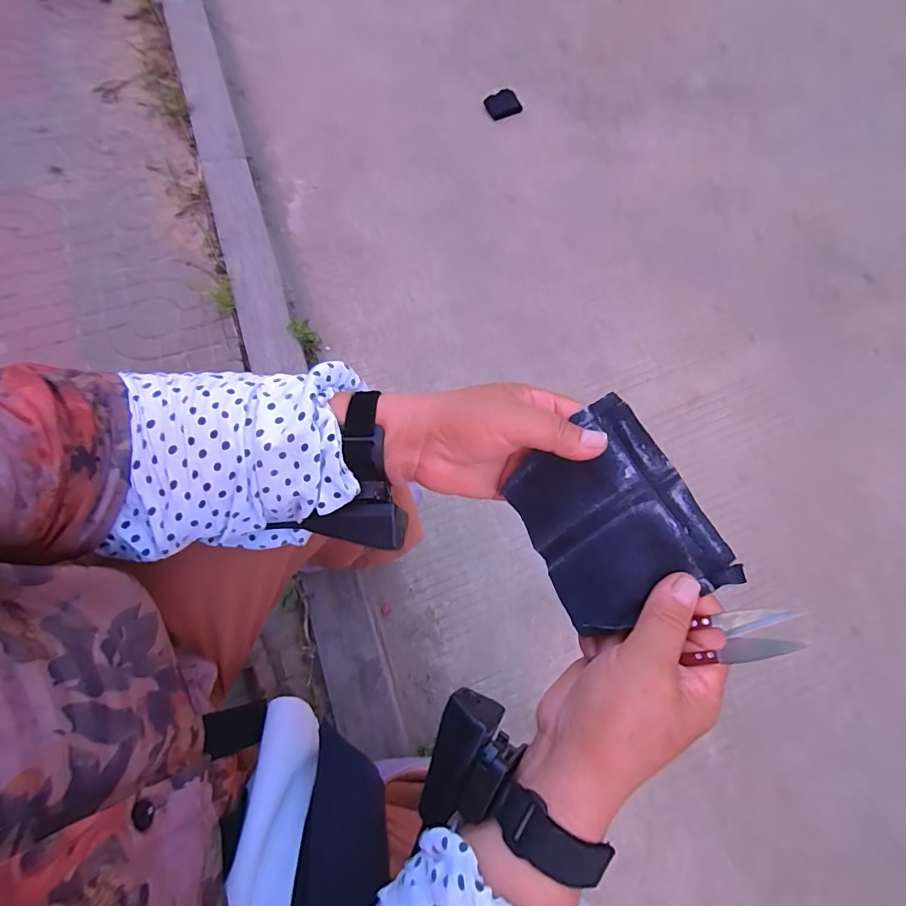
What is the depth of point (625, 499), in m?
0.294
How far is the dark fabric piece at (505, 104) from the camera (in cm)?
135.9
